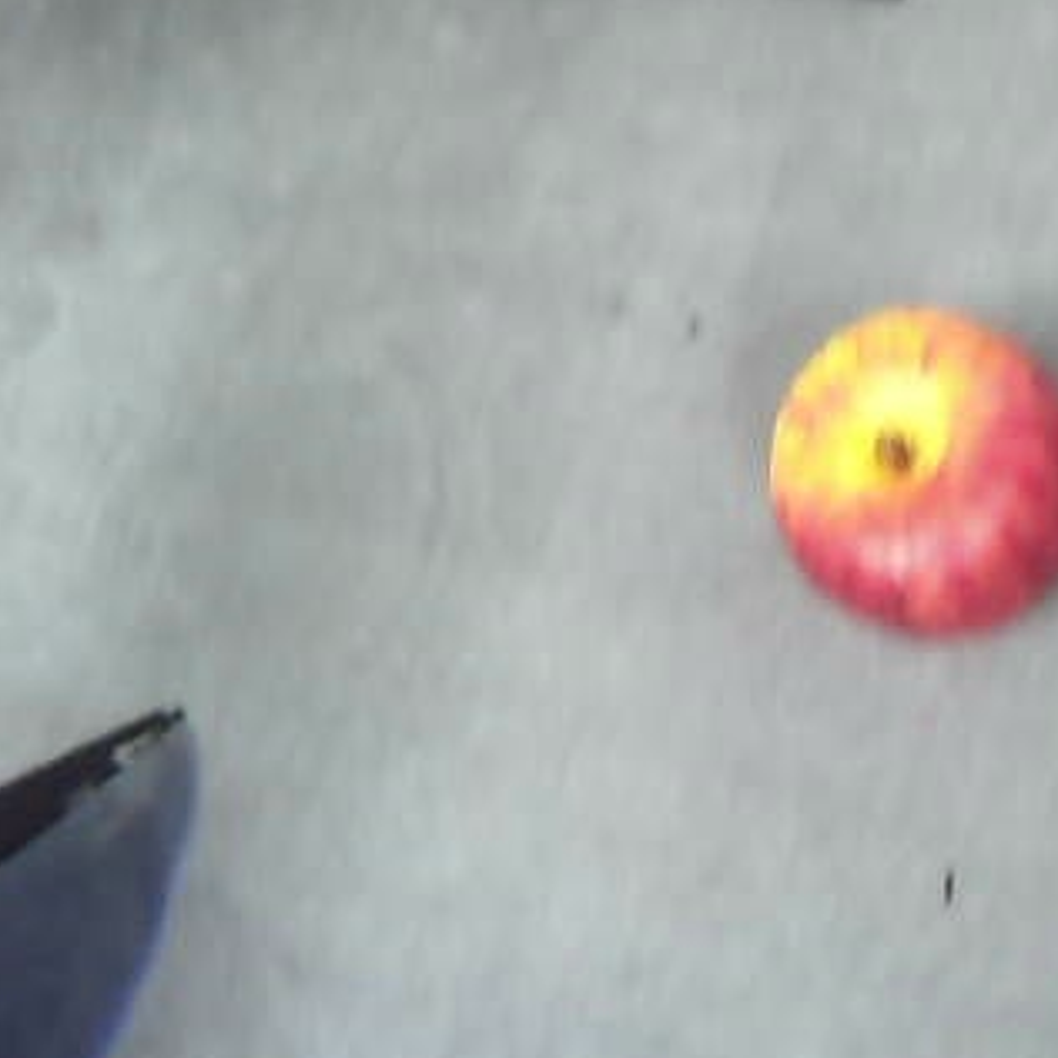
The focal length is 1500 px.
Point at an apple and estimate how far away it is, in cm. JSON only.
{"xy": [929, 480], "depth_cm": 32.5}
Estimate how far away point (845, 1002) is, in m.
0.347
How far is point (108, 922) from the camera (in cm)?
11.2
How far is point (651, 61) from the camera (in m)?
0.461
